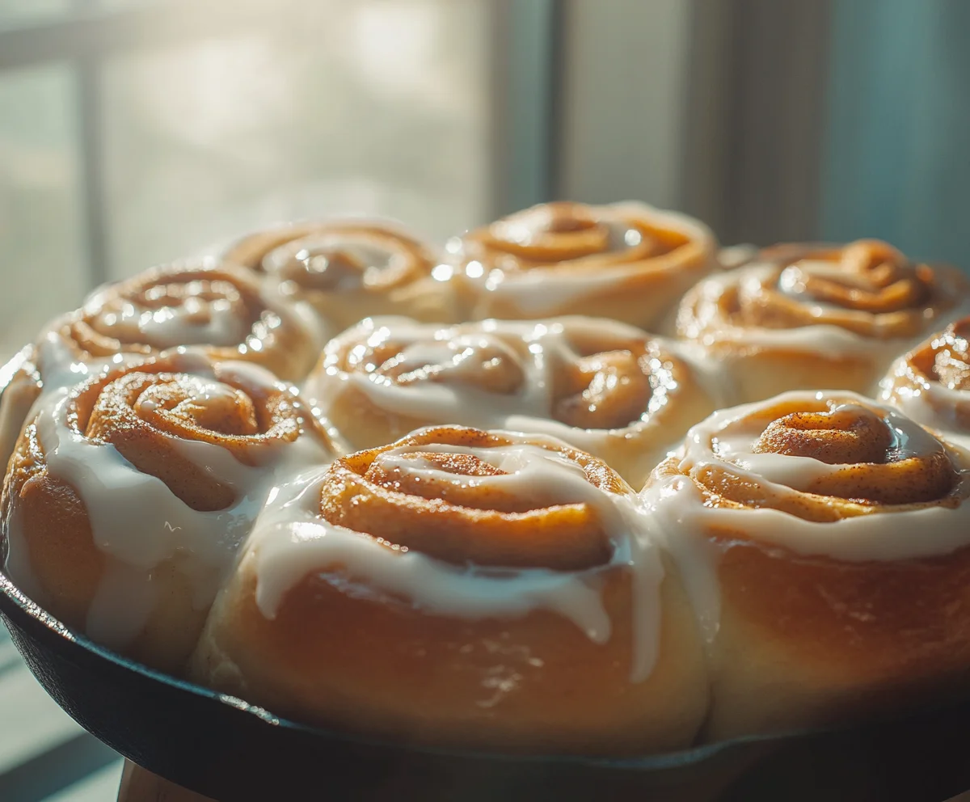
the roll center swirl at pixel (474, 500) real-world length	0.053 m
the roll center swirl at pixel (474, 500) z distance from camera	0.312 m
